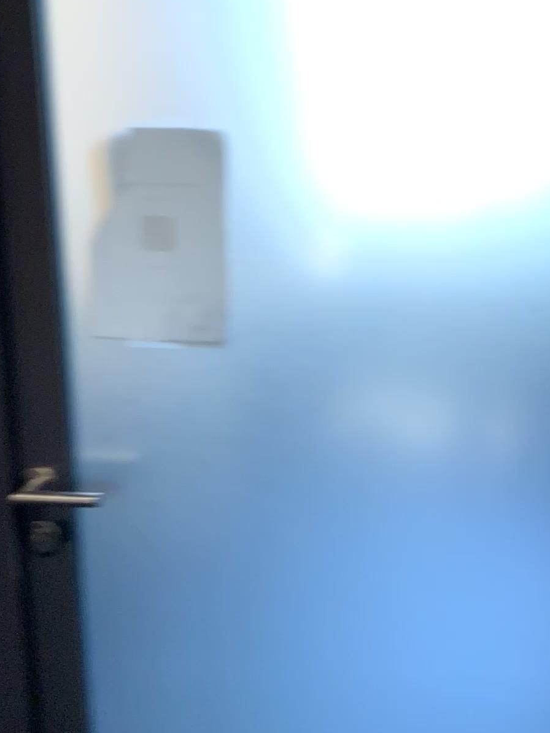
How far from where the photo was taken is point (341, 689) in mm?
1458

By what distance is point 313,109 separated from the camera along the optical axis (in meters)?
1.22

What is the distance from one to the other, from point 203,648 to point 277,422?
386 mm

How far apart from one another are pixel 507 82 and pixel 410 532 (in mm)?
599

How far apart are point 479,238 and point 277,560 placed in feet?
1.78

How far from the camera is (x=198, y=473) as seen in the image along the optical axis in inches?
56.1

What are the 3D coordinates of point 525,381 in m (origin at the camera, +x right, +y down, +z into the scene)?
(0.31, 0.02, 1.25)

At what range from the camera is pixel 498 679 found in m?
1.38

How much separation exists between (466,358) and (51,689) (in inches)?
33.6

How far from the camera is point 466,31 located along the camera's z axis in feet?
3.76

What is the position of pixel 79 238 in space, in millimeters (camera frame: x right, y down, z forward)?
(-275, -180, 1370)

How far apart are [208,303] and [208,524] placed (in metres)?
0.33

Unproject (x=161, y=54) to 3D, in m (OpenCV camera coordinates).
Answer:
(-0.15, -0.41, 1.26)

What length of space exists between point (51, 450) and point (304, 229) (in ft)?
1.65

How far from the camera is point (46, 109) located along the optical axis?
4.34ft

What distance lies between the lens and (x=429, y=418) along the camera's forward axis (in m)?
1.30

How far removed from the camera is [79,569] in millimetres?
1526

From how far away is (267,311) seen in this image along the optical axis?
1.33 m
